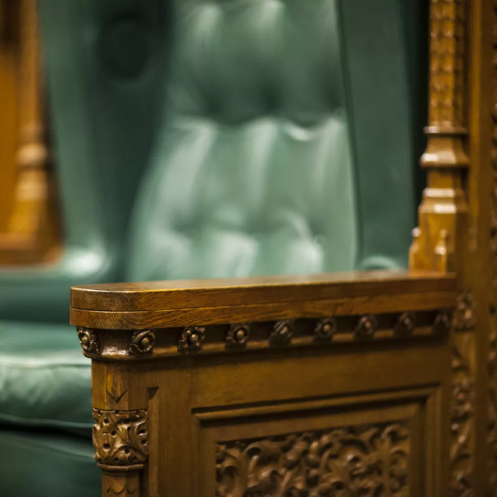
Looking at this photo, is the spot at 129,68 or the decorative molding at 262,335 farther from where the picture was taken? the spot at 129,68
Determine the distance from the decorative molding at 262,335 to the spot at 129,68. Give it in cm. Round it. about 111 cm
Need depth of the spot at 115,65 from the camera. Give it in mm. about 2894 mm
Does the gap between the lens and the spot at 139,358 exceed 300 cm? no
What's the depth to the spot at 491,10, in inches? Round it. about 87 in
